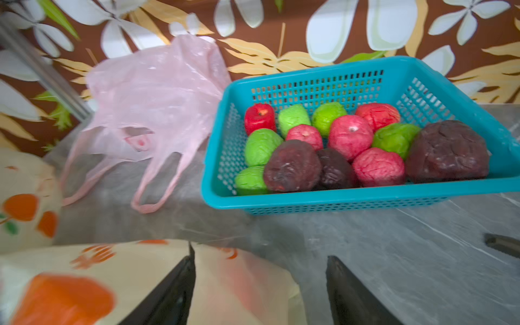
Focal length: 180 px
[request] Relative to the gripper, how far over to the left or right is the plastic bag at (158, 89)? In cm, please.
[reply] It's 21 cm left.
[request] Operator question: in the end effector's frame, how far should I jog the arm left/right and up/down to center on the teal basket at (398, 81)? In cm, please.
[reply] It's 26 cm right and 6 cm up in the gripper's frame.
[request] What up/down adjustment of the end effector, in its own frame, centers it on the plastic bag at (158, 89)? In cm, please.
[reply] The TCP, moving up or down in the gripper frame to center on the plastic bag at (158, 89), needs to go 5 cm up.
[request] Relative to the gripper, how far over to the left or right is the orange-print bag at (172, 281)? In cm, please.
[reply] It's 4 cm left.
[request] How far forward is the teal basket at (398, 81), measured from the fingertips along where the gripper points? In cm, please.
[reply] 31 cm.
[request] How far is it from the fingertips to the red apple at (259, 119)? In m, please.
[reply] It's 0.28 m.
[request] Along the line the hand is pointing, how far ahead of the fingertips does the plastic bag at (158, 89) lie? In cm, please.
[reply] 33 cm along the approach axis.
